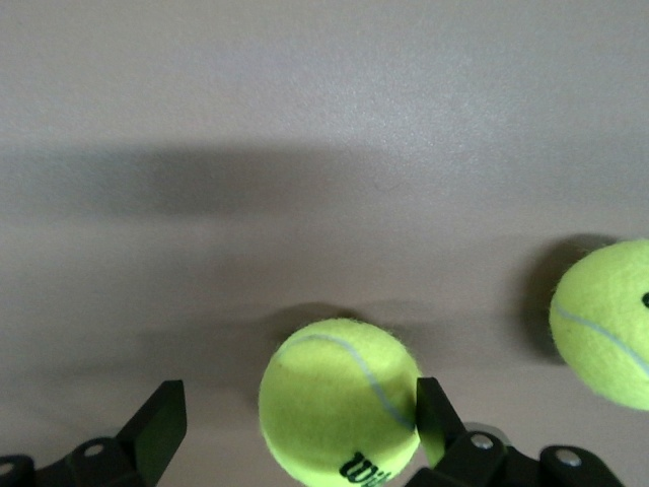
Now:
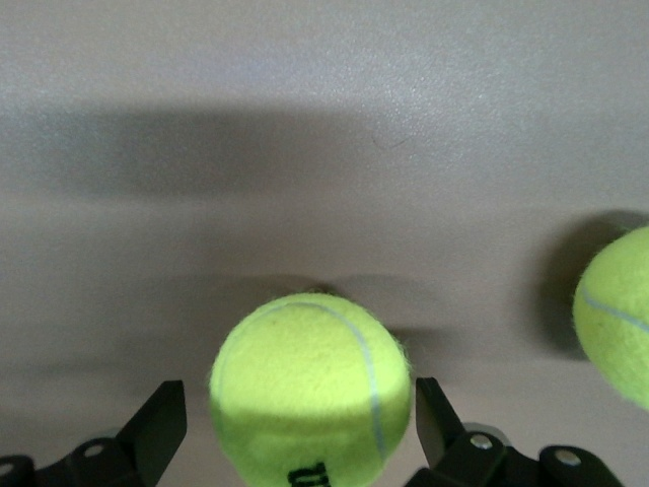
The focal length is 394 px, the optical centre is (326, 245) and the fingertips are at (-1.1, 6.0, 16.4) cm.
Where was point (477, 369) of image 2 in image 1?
[472, 376]
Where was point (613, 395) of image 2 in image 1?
[586, 390]
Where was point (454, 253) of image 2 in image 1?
[447, 275]
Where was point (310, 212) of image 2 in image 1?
[321, 244]
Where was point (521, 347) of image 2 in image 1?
[510, 355]
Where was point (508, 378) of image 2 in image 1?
[500, 383]
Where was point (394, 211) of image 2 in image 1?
[394, 242]
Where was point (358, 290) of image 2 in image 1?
[366, 310]
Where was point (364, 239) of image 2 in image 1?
[369, 266]
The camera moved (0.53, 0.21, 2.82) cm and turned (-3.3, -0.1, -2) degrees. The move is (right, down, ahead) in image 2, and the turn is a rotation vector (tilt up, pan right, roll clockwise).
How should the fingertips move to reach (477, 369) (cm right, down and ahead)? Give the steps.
Match in image 1: (472, 376)
Lens distortion: small
With the camera's turn undone = (472, 376) rotated by (3.3, 0.1, 2) degrees = (466, 356)
Disparity in y = 356 - 369 = -13 px
Pixels from centre = 356 - 245 = 111 px
Depth = (focal length * move down - pixels from centre * move ahead) / disparity = (394 * 0.21 - 111 * 2.82) / (-13) = (82.74 - 313.02) / (-13) = -230.28 / (-13) = 17.7 cm
Right of the camera = (x - centre x) * depth / focal length = (477 - 326) * 17.7 / 394 = 6.8 cm
Down from the camera = (y - centre y) * depth / focal length = (369 - 245) * 17.7 / 394 = 5.6 cm
Offset = (right, down, depth) - fingertips = (6.8, 5.6, 17.7) - (-1.1, 6.0, 16.4) = (7.9, -0.4, 1.3) cm
Between the fingers? no
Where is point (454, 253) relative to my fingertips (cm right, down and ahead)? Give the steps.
Match in image 1: (447, 275)
Lens distortion: small
With the camera's turn undone = (447, 275) rotated by (3.3, 0.1, 2) degrees = (447, 256)
Disparity in x = 447 - 454 = -7 px, too small to triangulate
Depth by eye ~ 15.5 cm
Right of the camera = (x - centre x) * depth / focal length = (454 - 326) * 15.5 / 394 = 5.0 cm
Down from the camera = (y - centre y) * depth / focal length = (253 - 245) * 15.5 / 394 = 0.3 cm
Offset = (right, down, depth) - fingertips = (5.0, 0.3, 15.5) - (-1.1, 6.0, 16.4) = (6.1, -5.7, -0.9) cm
Between the fingers? no
